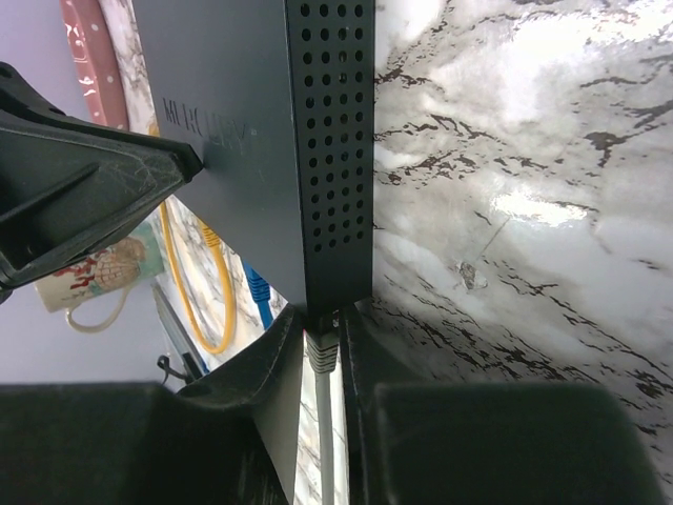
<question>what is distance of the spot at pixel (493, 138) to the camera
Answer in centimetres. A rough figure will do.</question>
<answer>8</answer>
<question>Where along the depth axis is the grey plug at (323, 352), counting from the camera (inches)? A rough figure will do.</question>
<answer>6</answer>
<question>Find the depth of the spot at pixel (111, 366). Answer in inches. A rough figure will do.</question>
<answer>29</answer>
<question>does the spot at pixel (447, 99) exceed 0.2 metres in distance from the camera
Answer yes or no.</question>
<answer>No.</answer>
